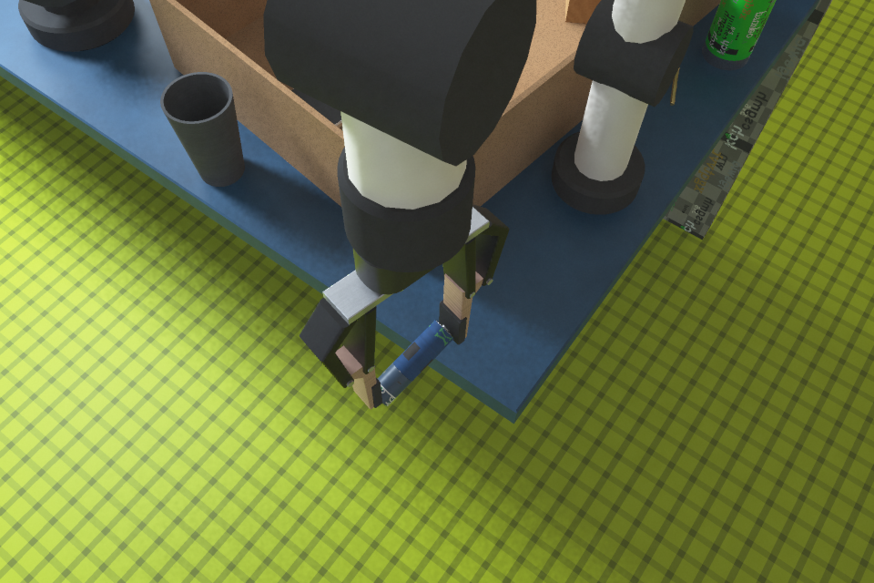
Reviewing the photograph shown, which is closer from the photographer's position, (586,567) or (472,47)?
(472,47)

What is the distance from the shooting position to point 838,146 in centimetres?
165.0

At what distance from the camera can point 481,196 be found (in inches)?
31.20

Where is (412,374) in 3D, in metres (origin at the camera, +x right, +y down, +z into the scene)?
(-0.016, 0.056, 0.513)

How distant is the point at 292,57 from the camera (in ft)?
0.924

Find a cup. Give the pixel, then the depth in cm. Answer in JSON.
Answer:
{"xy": [208, 135], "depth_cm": 74.0}

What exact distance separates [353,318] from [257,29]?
0.666 m

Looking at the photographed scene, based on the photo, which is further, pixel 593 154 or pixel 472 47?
pixel 593 154

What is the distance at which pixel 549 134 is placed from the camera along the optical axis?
2.708 feet

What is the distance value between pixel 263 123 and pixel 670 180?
0.443 metres

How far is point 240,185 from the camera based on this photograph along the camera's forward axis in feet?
2.689

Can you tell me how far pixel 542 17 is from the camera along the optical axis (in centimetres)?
95.6

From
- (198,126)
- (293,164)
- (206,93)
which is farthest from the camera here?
(293,164)

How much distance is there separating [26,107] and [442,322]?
1.538 metres

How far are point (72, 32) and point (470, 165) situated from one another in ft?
2.432

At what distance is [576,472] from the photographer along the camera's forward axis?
1276 millimetres

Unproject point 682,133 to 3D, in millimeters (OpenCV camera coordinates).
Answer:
(278, -179, 863)

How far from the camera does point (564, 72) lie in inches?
29.68
